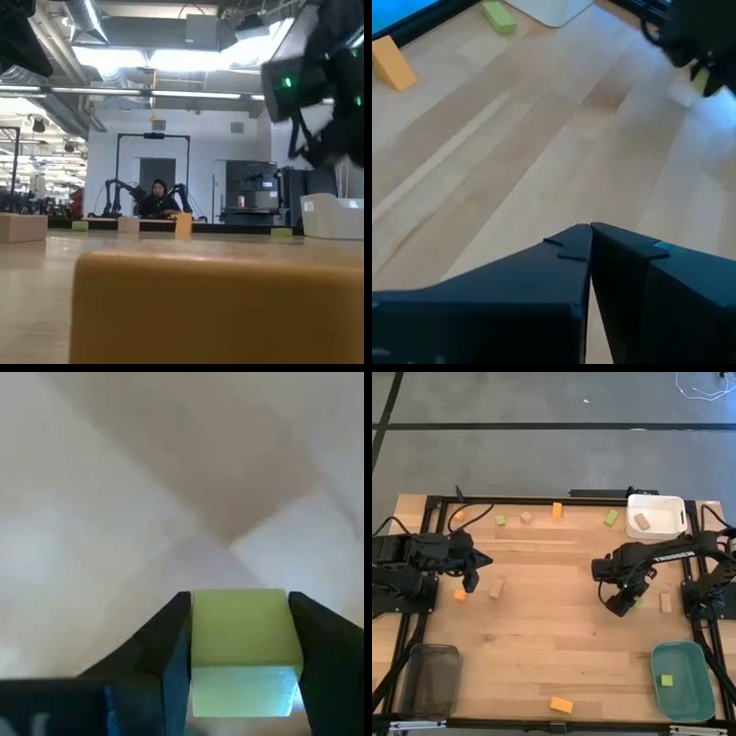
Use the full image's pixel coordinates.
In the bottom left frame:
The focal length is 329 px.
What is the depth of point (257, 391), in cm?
10.3
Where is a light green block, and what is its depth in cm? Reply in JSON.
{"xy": [240, 629], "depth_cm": 9.2}
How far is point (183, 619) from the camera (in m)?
0.08
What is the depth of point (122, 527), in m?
0.14
